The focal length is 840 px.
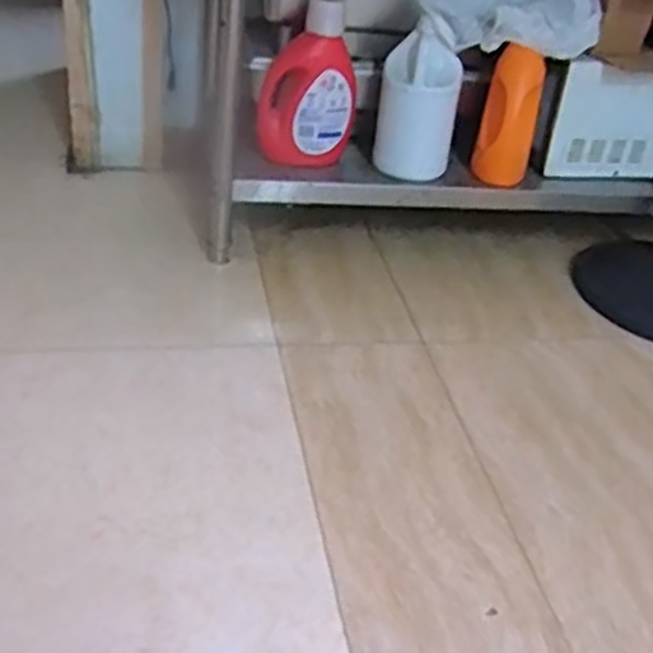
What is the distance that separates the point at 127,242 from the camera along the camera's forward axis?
178.5 centimetres

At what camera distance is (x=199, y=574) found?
1052 millimetres

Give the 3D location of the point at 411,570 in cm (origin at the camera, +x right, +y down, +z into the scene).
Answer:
(10.9, 31.1, 108.1)

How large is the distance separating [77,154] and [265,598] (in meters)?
1.356

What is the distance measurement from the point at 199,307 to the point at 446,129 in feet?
1.963

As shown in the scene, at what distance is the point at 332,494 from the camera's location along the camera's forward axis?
1.186 metres

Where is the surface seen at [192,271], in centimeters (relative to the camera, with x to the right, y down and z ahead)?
(-26.9, -11.0, 170.7)

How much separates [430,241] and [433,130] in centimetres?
30.4

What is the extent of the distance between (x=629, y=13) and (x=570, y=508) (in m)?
0.984

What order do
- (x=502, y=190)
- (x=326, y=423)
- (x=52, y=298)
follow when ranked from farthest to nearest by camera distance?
(x=502, y=190), (x=52, y=298), (x=326, y=423)

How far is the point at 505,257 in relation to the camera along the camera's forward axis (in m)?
1.865

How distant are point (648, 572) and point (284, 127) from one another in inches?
40.26

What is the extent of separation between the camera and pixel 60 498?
1.134m

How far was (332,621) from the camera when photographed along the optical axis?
101.5cm

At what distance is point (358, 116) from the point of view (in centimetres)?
176.0

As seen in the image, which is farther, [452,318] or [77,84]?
[77,84]

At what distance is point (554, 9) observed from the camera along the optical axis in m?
1.645

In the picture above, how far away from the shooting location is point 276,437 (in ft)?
4.194

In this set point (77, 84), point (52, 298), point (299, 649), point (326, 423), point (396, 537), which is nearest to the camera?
point (299, 649)

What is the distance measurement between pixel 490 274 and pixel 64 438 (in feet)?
3.170

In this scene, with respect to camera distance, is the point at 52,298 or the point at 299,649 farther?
the point at 52,298

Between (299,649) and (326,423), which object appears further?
(326,423)

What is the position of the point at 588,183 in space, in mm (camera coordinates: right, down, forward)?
(553, -300, 1758)
